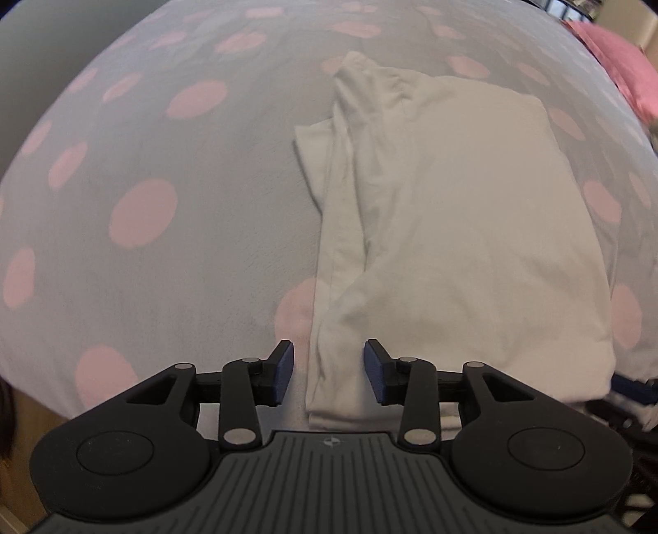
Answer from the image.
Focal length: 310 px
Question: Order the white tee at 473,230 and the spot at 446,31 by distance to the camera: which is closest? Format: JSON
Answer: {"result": "white tee at 473,230"}

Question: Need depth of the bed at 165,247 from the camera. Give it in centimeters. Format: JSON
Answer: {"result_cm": 20.4}

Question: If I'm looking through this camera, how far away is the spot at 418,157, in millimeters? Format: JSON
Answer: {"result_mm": 220}

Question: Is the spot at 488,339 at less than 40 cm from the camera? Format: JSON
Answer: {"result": true}

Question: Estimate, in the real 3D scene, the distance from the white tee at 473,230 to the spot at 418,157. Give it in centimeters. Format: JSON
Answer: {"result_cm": 7.2}

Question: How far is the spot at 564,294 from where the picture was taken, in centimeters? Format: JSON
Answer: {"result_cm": 19.8}

